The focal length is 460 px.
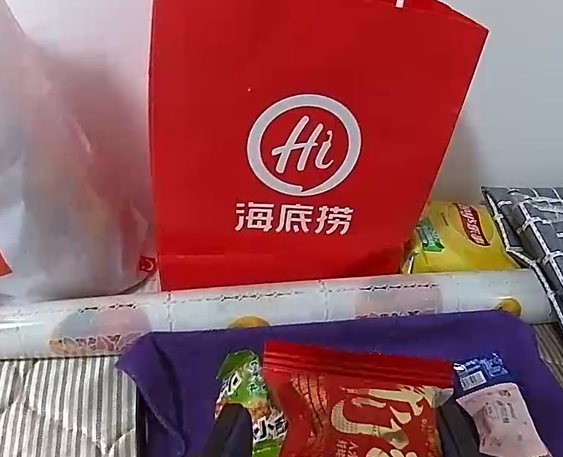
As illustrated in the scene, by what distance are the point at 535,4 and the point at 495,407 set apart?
16.24 inches

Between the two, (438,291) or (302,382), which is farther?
(438,291)

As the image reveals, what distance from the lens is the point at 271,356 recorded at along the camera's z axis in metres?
0.12

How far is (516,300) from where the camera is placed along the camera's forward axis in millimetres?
397

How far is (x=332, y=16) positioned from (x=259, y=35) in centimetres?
4.8

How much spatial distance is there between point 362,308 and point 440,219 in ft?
0.56

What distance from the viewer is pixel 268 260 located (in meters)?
0.40

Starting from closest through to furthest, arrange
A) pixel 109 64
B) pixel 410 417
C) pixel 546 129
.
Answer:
pixel 410 417
pixel 109 64
pixel 546 129

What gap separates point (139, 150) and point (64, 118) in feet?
0.35

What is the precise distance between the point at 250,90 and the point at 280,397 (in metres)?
0.24

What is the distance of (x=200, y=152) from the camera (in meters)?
0.33

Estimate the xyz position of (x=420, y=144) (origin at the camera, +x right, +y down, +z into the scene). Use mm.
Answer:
(105, -67, 342)

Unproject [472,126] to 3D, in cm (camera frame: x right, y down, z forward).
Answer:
(21.2, -12.2, 48.5)

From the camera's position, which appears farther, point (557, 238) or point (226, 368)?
point (557, 238)

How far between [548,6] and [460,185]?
0.25 meters

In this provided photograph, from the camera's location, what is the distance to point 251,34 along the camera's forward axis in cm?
27.9

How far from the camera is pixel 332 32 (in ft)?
0.93

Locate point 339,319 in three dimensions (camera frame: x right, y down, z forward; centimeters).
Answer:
(4.6, 7.2, 36.0)

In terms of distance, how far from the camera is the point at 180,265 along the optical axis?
1.268ft

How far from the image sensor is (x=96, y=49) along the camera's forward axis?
367mm

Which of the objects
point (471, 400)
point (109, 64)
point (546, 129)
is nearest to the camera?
point (471, 400)

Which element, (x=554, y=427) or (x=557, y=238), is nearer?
(x=554, y=427)

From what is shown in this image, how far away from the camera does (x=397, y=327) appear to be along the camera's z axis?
1.207 ft
